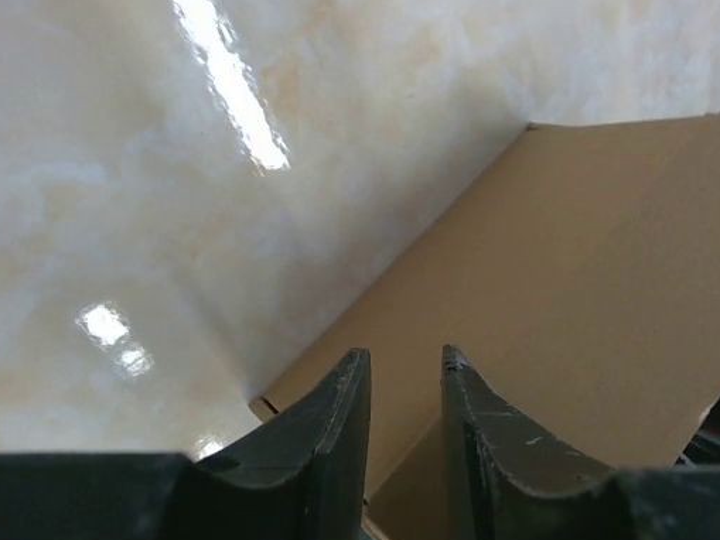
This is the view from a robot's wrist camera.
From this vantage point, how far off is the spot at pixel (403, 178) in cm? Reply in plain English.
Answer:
That's 23.0 centimetres.
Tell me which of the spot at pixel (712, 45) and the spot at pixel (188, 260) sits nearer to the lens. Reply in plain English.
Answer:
The closer one is the spot at pixel (188, 260).
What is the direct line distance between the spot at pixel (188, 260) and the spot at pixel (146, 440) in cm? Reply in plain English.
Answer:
6.6 centimetres or so.
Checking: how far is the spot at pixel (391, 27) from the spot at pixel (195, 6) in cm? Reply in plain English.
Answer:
Somewhere around 7.2 centimetres.
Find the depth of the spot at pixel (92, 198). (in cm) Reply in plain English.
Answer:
16.7 centimetres.
